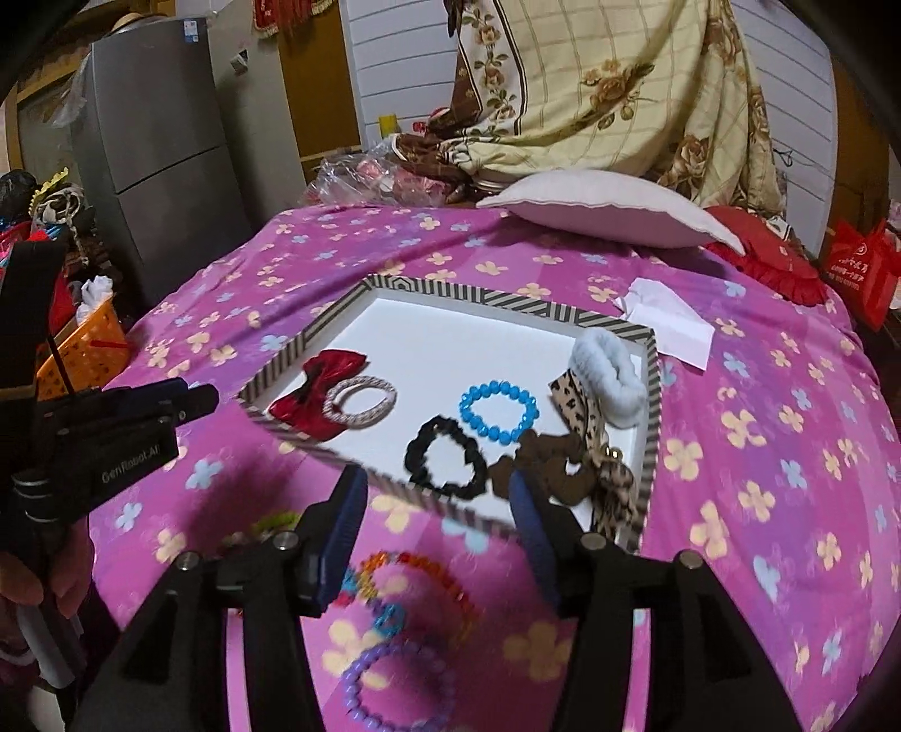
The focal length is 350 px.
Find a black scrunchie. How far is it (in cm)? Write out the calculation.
Location: (439, 425)
Edges: (408, 444), (487, 468)
Apparent size = √((487 - 408)² + (468 - 444)²) = 83 px
Physical size ≈ 6.0 cm
Depth = focal length · physical size / apparent size = 350 · 6.0 / 83 = 25.3 cm
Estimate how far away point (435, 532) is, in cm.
21.4
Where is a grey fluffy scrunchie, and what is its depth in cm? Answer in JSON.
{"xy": [602, 364], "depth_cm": 24.1}
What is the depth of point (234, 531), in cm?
21.9
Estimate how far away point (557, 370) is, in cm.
30.5
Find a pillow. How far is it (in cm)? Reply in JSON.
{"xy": [602, 204], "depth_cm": 40.0}
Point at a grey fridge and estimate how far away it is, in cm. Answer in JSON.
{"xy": [179, 230], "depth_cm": 95.1}
